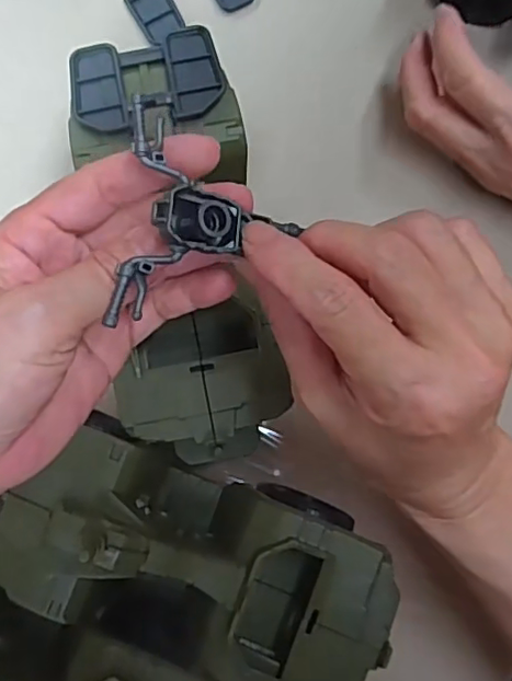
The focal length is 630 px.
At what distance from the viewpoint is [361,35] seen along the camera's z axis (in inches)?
14.01

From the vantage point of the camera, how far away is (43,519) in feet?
0.89

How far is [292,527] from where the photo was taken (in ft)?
0.92

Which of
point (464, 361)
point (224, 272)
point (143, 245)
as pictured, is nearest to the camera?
point (464, 361)

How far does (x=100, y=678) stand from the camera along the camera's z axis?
27.1cm

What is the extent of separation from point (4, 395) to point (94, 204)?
0.07 meters

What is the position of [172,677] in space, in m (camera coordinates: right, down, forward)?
(-0.035, 0.140, 0.272)

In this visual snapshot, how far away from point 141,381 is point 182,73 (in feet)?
0.46

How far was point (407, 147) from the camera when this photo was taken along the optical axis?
1.164ft

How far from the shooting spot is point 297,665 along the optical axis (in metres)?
0.28

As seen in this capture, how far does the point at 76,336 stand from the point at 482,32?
1.008 feet

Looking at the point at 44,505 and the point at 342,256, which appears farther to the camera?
the point at 44,505

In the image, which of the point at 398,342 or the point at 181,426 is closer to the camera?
the point at 398,342

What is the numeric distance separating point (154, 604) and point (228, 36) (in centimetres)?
30.9

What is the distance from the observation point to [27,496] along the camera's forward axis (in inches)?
10.69

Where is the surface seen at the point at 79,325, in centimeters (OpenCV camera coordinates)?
(-5.5, -0.5, 19.3)

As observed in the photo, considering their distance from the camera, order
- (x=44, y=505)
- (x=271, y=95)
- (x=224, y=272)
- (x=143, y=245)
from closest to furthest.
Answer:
(x=143, y=245), (x=224, y=272), (x=44, y=505), (x=271, y=95)

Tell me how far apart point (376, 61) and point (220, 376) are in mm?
208

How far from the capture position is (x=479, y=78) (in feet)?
0.94

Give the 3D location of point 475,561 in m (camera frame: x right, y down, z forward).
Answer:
(0.082, 0.083, 0.250)

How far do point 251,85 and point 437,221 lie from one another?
19.7 centimetres

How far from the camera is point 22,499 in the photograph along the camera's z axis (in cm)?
27.2

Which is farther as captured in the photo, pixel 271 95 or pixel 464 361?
pixel 271 95
